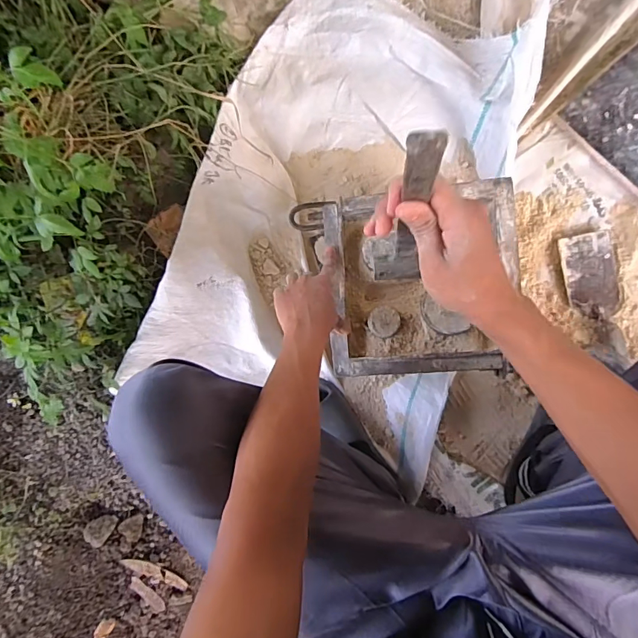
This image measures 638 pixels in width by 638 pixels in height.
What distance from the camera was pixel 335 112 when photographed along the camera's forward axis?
0.740 meters

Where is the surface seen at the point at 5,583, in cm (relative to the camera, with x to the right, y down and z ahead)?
(-53.7, 45.4, 69.1)

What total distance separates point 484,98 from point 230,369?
1.874 ft

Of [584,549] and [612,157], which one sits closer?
[584,549]

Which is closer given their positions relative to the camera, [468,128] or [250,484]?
[250,484]

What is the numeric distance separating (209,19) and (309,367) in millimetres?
644

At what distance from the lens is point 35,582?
0.692m

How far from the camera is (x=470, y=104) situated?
688 mm

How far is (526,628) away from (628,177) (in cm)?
62.7

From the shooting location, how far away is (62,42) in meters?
0.661

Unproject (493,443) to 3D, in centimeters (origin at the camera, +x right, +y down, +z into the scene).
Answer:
(26.5, 19.4, 66.4)

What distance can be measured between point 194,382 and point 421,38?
65.1 centimetres

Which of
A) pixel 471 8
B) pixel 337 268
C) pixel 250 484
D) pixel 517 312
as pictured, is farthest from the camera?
pixel 471 8

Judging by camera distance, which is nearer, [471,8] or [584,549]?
[584,549]

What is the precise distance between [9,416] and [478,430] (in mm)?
791

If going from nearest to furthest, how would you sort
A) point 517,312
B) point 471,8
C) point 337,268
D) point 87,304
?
1. point 517,312
2. point 337,268
3. point 87,304
4. point 471,8

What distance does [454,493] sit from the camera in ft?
2.172

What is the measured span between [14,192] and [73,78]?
0.735 ft

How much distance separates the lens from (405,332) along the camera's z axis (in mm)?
604

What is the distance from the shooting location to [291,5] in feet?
2.515

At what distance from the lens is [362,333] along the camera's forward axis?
0.614 metres

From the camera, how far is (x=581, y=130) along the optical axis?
686 mm

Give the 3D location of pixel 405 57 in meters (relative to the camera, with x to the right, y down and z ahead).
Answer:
(0.134, -0.411, 0.718)
